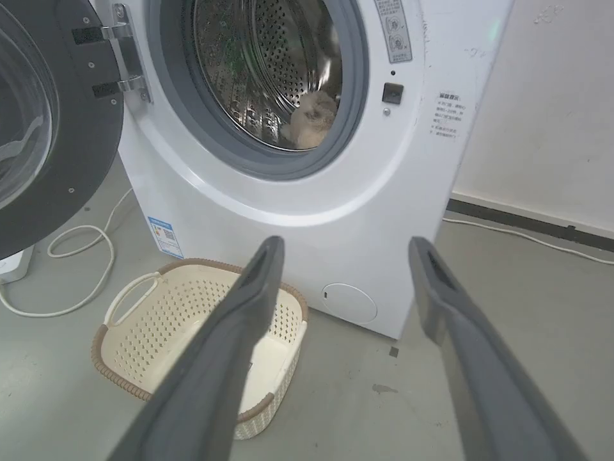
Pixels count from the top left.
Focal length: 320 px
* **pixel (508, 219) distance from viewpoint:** 88.6 centimetres.
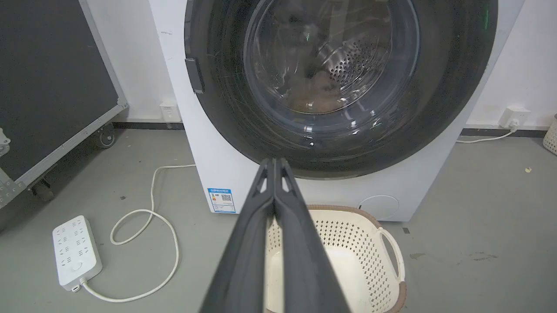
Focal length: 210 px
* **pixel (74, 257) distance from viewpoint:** 56.5 centimetres.
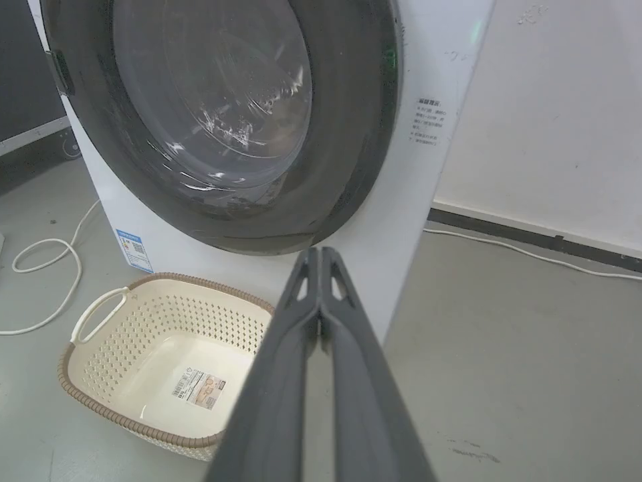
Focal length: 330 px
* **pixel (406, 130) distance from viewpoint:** 35.3 centimetres.
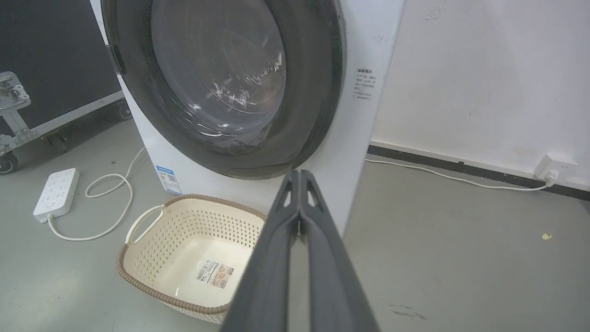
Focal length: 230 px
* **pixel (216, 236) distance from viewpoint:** 64.1 centimetres.
